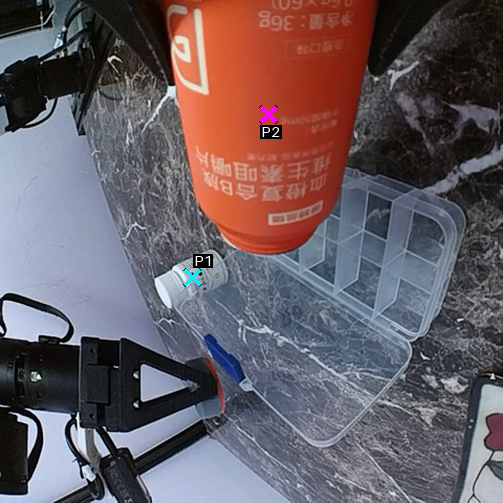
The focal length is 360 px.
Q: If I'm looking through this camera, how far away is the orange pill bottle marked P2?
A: 0.075 meters.
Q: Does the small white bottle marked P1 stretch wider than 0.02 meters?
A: Yes.
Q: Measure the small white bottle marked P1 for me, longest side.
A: 0.062 meters.
